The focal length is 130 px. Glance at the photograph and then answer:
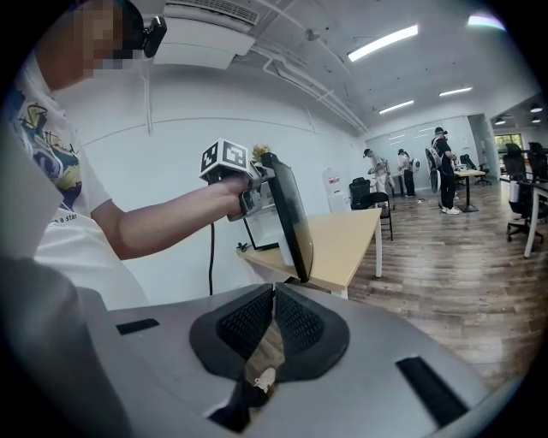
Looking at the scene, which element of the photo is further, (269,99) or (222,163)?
(269,99)

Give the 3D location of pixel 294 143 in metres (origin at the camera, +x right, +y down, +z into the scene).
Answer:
(0.322, -1.217, 1.854)

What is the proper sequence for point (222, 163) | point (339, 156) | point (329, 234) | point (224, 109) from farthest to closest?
point (339, 156) → point (224, 109) → point (329, 234) → point (222, 163)

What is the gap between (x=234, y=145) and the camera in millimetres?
233

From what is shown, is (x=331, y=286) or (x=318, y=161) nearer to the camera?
(x=331, y=286)

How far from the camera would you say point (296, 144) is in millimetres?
1881

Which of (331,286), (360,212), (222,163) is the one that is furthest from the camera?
(360,212)

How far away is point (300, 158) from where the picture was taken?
1904 mm

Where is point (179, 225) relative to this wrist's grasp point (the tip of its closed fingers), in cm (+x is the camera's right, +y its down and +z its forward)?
(-14.1, -4.5, 6.7)

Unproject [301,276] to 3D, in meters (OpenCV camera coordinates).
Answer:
(0.101, 0.211, 0.451)

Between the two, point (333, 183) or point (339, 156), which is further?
point (339, 156)

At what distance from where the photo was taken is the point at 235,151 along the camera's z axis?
233 mm

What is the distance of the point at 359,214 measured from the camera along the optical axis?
100.5 cm

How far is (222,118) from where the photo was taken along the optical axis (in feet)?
3.800

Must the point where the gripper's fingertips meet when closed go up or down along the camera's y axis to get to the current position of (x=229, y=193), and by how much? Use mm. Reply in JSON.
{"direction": "up", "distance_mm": 104}

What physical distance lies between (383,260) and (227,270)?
5.939 ft

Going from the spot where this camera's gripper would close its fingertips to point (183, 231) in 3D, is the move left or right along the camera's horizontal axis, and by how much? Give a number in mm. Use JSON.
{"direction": "left", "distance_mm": 139}

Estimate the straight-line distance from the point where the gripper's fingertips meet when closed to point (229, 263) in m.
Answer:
1.171

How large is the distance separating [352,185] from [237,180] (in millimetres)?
3404

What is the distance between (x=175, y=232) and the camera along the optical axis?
0.172 metres

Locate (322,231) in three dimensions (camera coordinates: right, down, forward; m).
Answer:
(0.362, 0.086, 0.944)

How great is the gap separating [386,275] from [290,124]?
249.9cm

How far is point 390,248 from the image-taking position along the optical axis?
1429 millimetres

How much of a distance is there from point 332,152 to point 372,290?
9.181ft

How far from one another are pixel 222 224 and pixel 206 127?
1011mm

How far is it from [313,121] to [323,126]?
1.306 ft

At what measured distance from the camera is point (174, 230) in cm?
17.0
